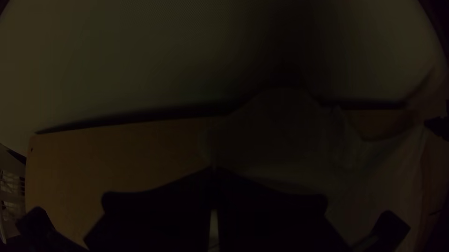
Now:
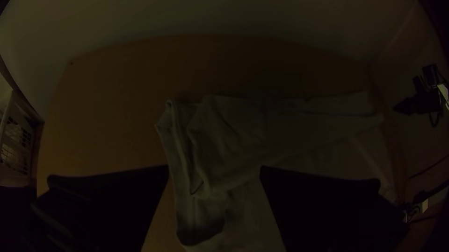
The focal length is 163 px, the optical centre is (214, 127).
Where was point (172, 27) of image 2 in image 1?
[183, 86]
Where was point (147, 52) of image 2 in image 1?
[130, 171]
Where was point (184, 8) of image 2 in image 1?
[212, 41]
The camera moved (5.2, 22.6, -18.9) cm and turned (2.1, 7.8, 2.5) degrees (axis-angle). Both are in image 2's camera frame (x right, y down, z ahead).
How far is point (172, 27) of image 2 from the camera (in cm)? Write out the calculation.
In image 1: (183, 86)
Lens distortion: too large to triangulate
Estimated depth ≈ 35.1 cm
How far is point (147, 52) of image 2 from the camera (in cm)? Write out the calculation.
In image 1: (130, 171)
Lens distortion: too large to triangulate
Estimated depth ≈ 32.0 cm
